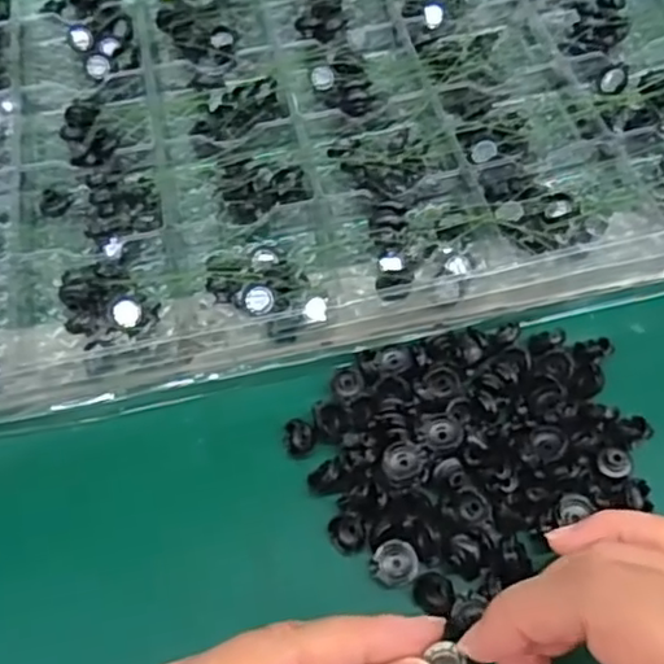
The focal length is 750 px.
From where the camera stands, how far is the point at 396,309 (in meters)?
0.349

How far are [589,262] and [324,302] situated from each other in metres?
0.126

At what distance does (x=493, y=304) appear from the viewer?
13.86 inches

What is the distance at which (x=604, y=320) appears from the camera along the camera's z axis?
34.8 centimetres

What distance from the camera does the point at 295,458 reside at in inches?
12.53

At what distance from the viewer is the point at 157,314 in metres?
0.339

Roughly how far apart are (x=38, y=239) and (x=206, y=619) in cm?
19.5

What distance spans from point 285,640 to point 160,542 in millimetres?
120

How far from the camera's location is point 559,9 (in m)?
0.427

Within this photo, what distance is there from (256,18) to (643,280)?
0.270 m

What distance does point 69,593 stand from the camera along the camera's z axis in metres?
0.303

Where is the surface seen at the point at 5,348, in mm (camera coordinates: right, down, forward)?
(-144, 7, 333)

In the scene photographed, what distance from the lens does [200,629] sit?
0.970 feet

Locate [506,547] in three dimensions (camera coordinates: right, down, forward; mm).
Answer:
(66, 82, 288)

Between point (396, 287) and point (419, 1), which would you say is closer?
point (396, 287)

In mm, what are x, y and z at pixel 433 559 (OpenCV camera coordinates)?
(39, 88, 292)

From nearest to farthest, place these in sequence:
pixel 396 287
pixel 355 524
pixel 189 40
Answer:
pixel 355 524 → pixel 396 287 → pixel 189 40

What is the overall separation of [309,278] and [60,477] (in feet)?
0.459

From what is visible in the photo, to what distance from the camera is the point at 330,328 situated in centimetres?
34.5

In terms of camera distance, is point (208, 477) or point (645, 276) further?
point (645, 276)

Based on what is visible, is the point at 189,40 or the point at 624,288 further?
the point at 189,40

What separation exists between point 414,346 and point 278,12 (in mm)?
248

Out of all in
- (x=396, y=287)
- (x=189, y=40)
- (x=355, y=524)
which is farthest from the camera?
(x=189, y=40)
